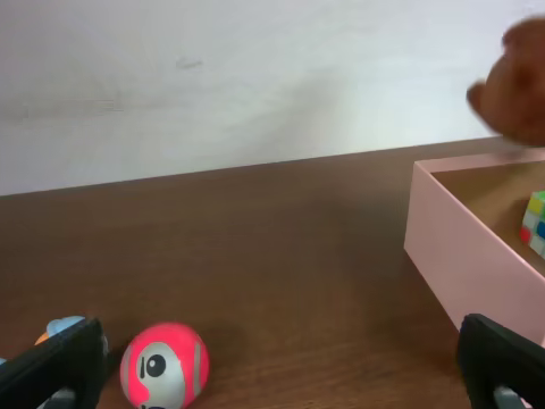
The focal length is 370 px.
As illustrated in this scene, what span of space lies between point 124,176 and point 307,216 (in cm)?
33.0

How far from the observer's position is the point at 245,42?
1.788 feet

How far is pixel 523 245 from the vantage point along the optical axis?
369 millimetres

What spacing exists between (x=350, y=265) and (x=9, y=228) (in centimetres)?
46.2

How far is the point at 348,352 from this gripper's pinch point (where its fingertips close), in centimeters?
21.5

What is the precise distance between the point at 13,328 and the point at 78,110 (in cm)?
33.9

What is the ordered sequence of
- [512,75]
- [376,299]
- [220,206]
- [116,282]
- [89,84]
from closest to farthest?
1. [512,75]
2. [376,299]
3. [116,282]
4. [220,206]
5. [89,84]

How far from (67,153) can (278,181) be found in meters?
0.336

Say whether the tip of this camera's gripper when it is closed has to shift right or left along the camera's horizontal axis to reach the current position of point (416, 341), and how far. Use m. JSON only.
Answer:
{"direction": "right", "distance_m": 0.112}

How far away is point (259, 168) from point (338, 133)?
14.9 cm

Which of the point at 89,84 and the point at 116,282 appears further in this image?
the point at 89,84

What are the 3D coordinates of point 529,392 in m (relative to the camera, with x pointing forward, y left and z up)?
(0.067, -0.049, -0.036)

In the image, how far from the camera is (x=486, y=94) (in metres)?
0.308

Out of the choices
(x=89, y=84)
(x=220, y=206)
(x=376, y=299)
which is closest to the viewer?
(x=376, y=299)

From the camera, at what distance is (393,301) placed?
0.327 metres

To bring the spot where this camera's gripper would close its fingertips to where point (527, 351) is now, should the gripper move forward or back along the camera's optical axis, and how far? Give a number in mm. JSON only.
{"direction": "back", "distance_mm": 26}

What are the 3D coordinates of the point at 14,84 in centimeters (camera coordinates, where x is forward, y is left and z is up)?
(53.7, 36.9, 17.1)

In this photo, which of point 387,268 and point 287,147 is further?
point 287,147

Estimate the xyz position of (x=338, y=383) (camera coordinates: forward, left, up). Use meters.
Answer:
(0.265, -0.048, -0.130)

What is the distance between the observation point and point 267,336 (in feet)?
1.014

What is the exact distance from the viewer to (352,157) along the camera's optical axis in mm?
621

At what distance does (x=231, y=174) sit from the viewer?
605 millimetres

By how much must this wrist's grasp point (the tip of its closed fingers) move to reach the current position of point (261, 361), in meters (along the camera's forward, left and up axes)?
(0.192, 0.011, -0.089)

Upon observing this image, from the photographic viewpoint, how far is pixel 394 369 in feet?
0.881

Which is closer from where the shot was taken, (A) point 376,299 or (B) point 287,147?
(A) point 376,299

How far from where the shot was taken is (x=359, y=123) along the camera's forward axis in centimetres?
62.1

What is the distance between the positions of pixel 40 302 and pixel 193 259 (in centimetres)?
15.4
